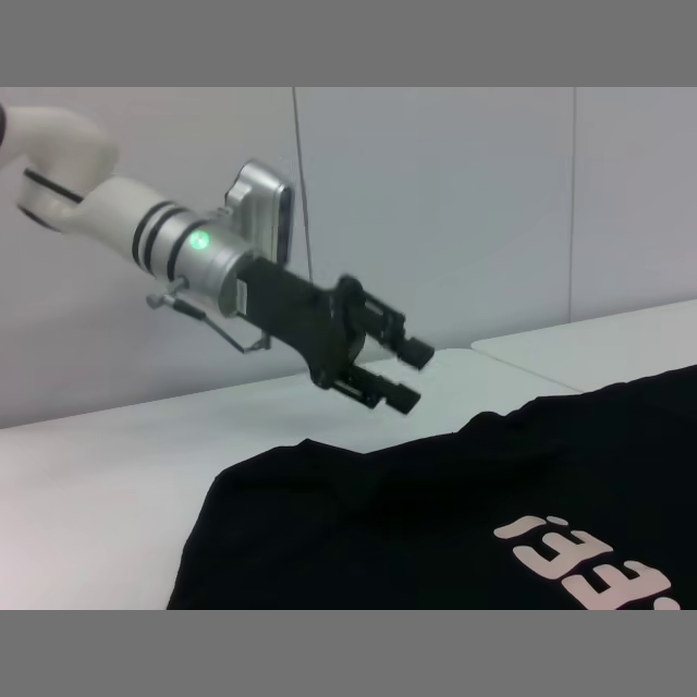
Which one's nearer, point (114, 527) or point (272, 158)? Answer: point (114, 527)
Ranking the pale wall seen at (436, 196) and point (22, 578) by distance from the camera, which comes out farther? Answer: the pale wall seen at (436, 196)
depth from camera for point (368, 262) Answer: 82.7 centimeters
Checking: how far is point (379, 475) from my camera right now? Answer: 49.4 centimeters
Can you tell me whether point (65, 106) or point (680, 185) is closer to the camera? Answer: point (65, 106)
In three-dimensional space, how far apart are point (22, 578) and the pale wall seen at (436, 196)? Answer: 62.1 centimeters
